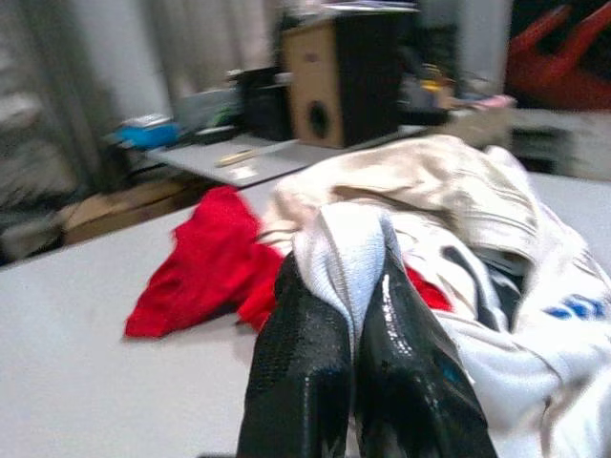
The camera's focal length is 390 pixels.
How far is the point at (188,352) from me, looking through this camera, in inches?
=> 15.6 inches
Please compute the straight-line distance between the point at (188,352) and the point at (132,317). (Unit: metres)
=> 0.091 metres
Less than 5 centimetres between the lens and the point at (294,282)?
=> no
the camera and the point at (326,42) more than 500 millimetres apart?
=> yes
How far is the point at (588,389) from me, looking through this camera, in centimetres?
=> 24.9 centimetres
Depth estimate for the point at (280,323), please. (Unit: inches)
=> 2.6 inches
